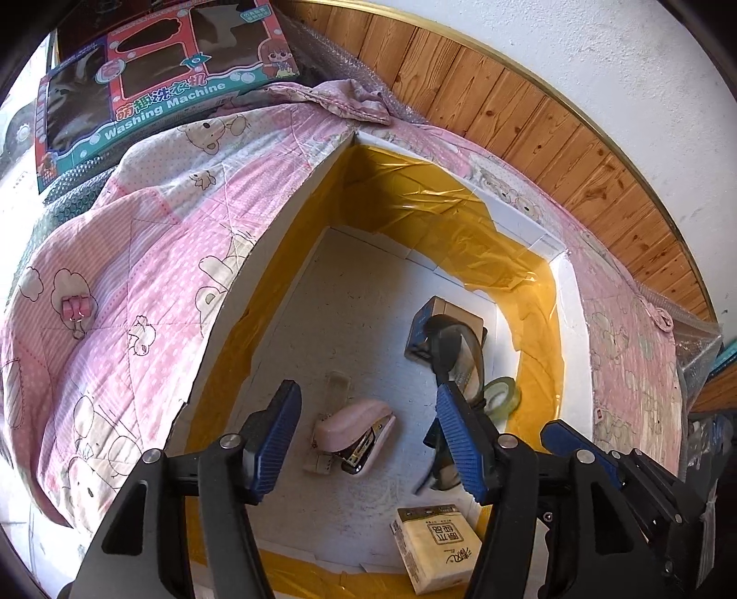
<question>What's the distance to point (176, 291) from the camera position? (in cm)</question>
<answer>21.5</answer>
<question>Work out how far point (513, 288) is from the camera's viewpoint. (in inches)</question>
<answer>11.1</answer>
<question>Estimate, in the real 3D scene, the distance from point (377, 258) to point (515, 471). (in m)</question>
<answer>0.253</answer>
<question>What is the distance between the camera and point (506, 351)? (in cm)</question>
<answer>27.0</answer>
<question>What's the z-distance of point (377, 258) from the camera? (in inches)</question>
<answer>11.5</answer>
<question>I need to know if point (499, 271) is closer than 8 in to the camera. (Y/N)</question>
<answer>N</answer>
